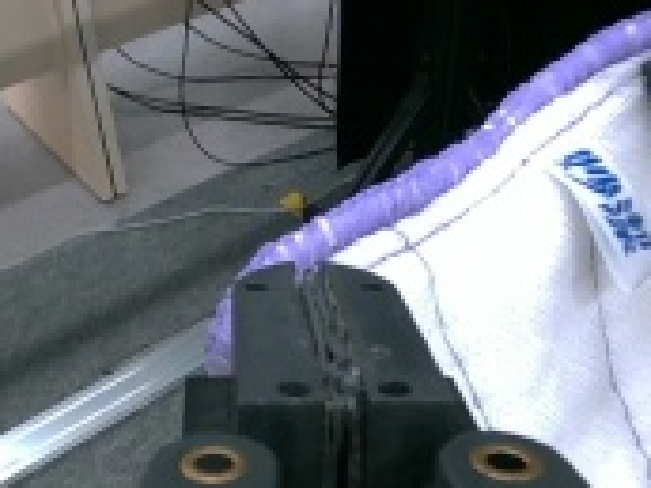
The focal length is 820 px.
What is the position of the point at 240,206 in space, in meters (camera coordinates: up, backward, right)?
(0.078, -1.704, -0.180)

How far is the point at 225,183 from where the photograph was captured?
1767 millimetres

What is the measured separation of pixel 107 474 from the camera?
1.218 m

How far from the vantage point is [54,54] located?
59.33 inches

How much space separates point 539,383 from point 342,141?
1.446 metres

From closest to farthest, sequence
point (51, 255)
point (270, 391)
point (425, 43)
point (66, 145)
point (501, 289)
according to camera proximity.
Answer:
point (270, 391) < point (501, 289) < point (425, 43) < point (51, 255) < point (66, 145)

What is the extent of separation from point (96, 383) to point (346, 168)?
2.051 feet

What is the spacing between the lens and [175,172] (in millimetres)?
1803

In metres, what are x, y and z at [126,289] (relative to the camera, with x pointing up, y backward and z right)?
(-0.085, -1.514, -0.375)

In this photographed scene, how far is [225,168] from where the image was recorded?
5.940 feet

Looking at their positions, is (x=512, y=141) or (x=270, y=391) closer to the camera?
(x=270, y=391)

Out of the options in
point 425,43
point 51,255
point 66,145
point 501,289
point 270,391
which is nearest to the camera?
point 270,391

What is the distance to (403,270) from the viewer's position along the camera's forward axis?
0.110m

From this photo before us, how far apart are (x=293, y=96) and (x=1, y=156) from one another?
0.713 m

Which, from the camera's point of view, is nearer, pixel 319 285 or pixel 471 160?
pixel 319 285

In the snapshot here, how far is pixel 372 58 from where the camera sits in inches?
55.99

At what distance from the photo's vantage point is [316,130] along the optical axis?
1.916 metres

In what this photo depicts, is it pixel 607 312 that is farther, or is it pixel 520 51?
pixel 520 51

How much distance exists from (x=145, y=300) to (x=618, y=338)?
1.414 meters

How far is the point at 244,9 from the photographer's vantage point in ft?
7.443

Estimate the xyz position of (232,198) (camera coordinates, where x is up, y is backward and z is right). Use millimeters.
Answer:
(94, -1720, -198)

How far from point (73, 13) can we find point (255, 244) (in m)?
0.545

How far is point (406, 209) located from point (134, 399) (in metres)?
1.251
